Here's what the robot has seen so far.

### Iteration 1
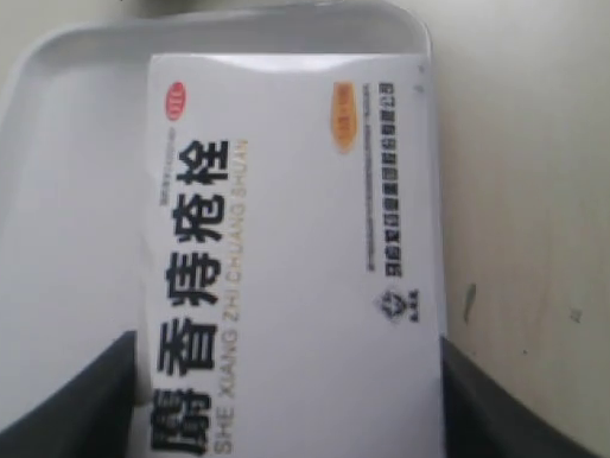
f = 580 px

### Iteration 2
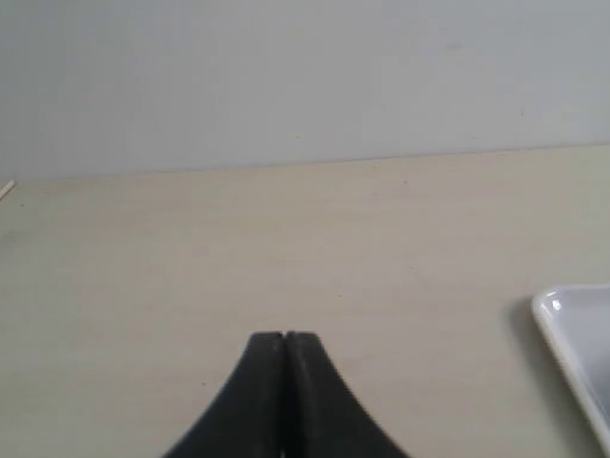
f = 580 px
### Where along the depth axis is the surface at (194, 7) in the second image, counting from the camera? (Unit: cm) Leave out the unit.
58.9

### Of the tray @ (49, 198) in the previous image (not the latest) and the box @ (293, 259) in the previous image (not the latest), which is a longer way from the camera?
tray

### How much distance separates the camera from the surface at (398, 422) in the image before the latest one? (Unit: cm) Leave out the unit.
9.4

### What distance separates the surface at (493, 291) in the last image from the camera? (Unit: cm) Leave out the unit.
45.7

